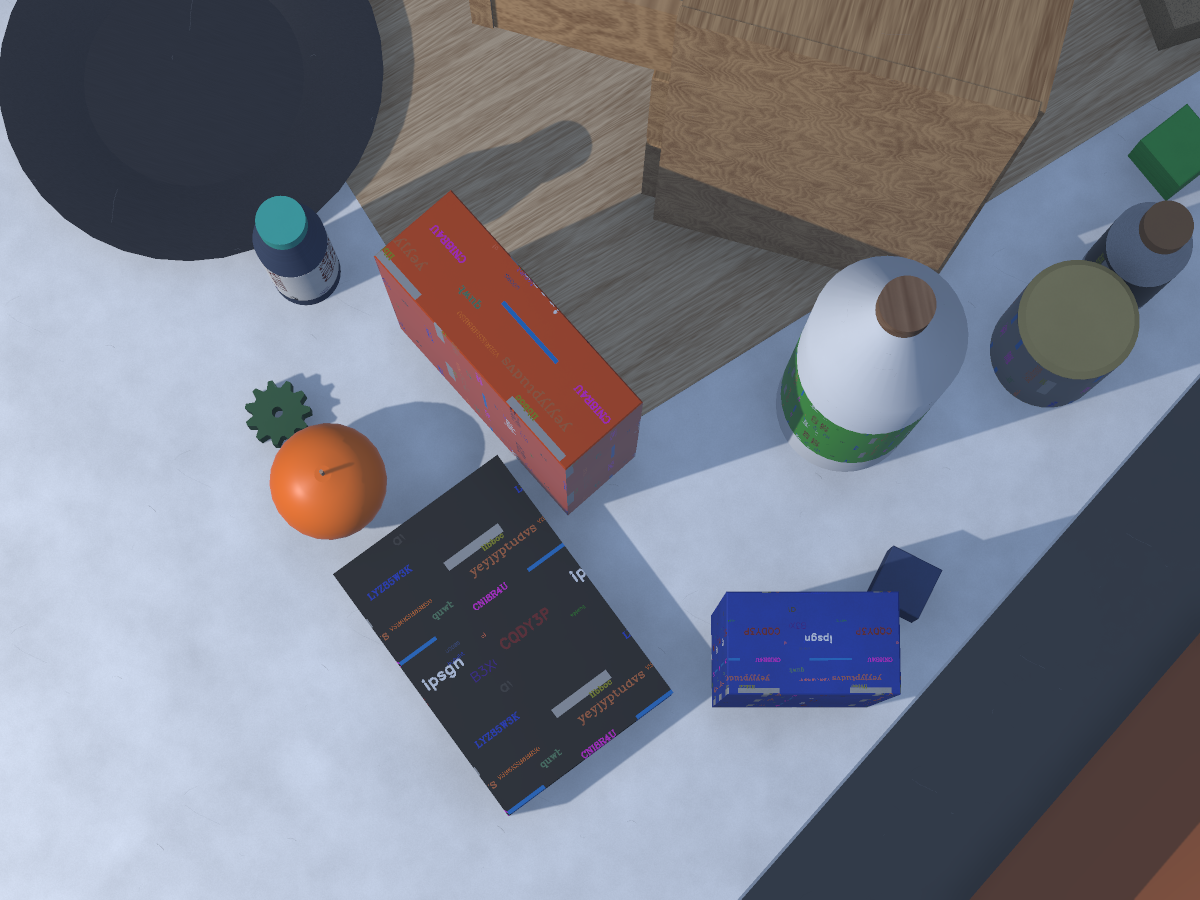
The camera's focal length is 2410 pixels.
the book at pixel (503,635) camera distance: 1.50 meters
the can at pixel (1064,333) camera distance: 1.45 meters
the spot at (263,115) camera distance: 1.58 meters
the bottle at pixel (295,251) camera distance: 1.45 meters
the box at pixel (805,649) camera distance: 1.37 meters
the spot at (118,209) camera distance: 1.56 meters
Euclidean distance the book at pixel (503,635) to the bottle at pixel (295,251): 0.27 meters
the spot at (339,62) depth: 1.58 meters
